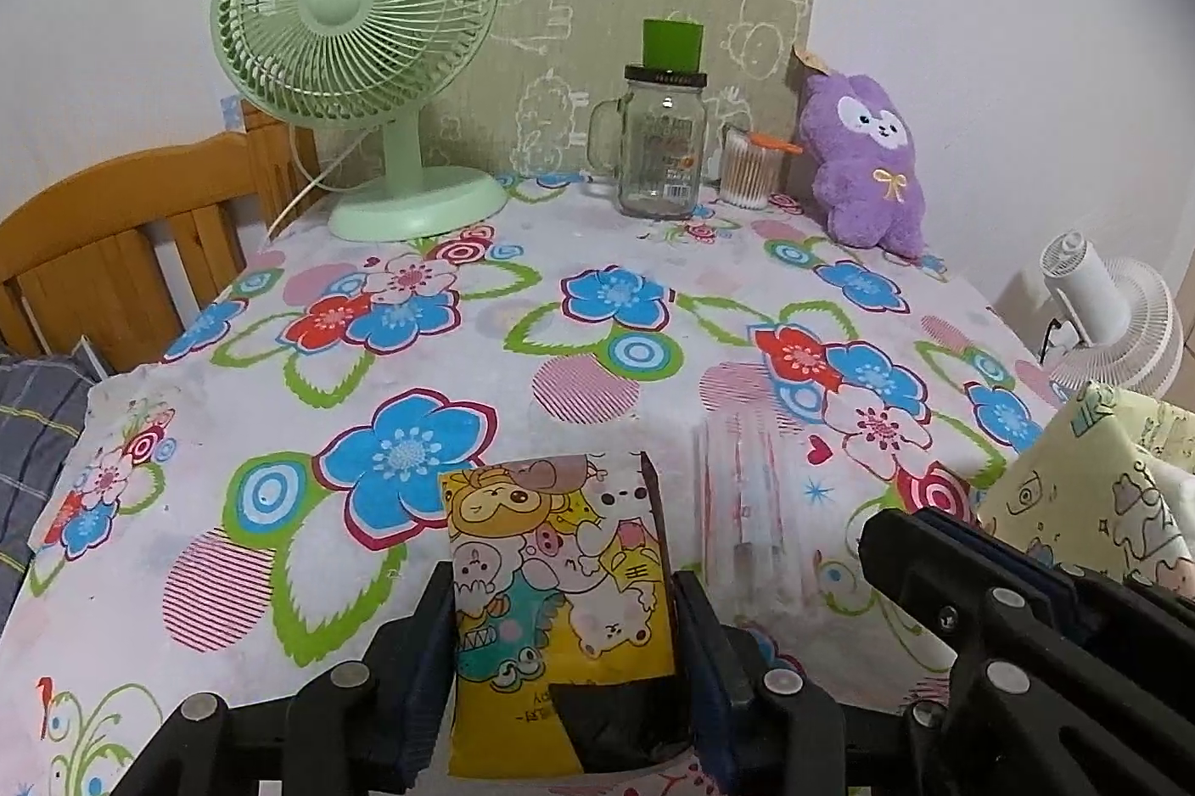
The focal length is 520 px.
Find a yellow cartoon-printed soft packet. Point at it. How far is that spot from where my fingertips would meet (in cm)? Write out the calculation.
Where the fingertips would meet: at (561, 579), depth ≈ 13.1 cm
Yellow cartoon-printed soft packet: at (558, 541), depth ≈ 10.8 cm
Ahead = object depth - fingertip depth = 10.8 - 13.1 = -2.3 cm
Right of the fingertips ≈ 0.0 cm
Down from the fingertips ≈ -1.4 cm
Total distance = √(ahead² + right² + down²) = √((-2.3)² + 0.0² + (-1.4)²) = 2.7 cm
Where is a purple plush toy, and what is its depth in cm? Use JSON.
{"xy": [870, 193], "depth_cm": 39.7}
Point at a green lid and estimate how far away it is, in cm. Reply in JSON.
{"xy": [672, 43], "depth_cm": 33.1}
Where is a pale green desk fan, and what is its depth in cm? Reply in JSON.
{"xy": [304, 40], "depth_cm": 24.0}
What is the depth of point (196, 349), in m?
0.30
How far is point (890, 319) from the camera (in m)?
0.33
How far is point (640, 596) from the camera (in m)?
0.10
